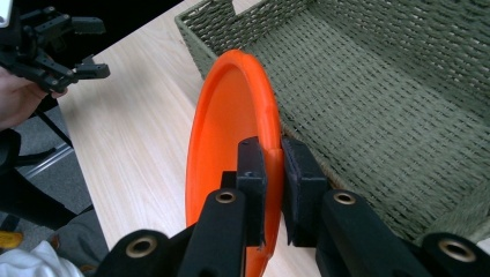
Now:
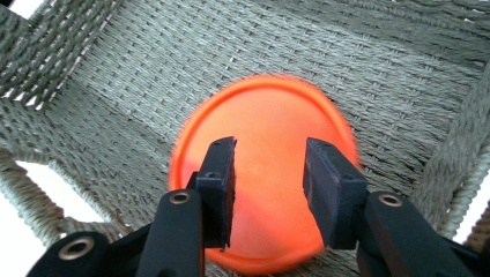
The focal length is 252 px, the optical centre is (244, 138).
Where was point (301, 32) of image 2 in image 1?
[407, 86]
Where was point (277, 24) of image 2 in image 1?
[392, 76]
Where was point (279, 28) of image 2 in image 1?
[393, 79]
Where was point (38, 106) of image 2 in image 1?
hidden
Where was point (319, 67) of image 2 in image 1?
[415, 111]
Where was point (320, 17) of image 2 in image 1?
[424, 82]
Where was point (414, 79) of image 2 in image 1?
[478, 138]
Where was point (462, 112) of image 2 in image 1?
out of view
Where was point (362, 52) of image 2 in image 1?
[447, 112]
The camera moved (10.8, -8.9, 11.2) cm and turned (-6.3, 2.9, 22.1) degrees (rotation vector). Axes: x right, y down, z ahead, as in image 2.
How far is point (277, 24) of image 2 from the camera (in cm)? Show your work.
Same point in image 1: (392, 76)
Lens distortion: small
With the camera's turn undone = (392, 76) rotated by (6.3, -2.9, -22.1) degrees = (342, -2)
Parallax in x = 342 − 277 = 65 px
Pixels from centre = 342 − 244 = 98 px
Depth = (focal length × move right − pixels from centre × move ahead) ÷ parallax = (252 × 10.8 − 98 × 11.2) ÷ 65 = (2721.6 − 1097.6) ÷ 65 = 1624 ÷ 65 = 25.0 cm
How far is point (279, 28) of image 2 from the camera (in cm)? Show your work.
Same point in image 1: (393, 79)
Lens distortion: small
With the camera's turn undone = (393, 79) rotated by (6.3, -2.9, -22.1) degrees = (344, 0)
Parallax in x = 344 − 279 = 65 px
Pixels from centre = 344 − 244 = 100 px
Depth = (focal length × move right − pixels from centre × move ahead) ÷ parallax = (252 × 10.8 − 100 × 11.2) ÷ 65 = (2721.6 − 1120) ÷ 65 = 1601.6 ÷ 65 = 24.6 cm
